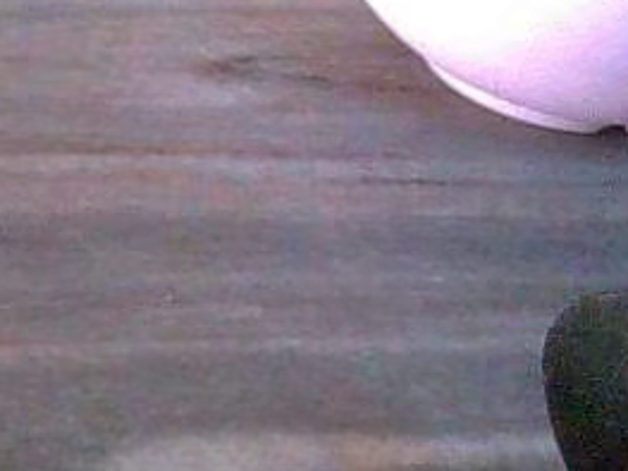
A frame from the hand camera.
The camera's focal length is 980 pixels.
Is the point at <27, 364> nearer to the point the photo was taken from than the point at <509, 178>?
Yes.

Work out how far the point at <314, 390> is from the camera's viewpoint. Use inches. Round it. Don't use digits.
Six inches.

The point at <509, 178> from the point at <8, 280>, distance? Use inches. Round it. Don't use digits.
Four inches.

What's nearer the camera in this picture, the point at <8, 280> or the point at <29, 137>?
The point at <8, 280>.

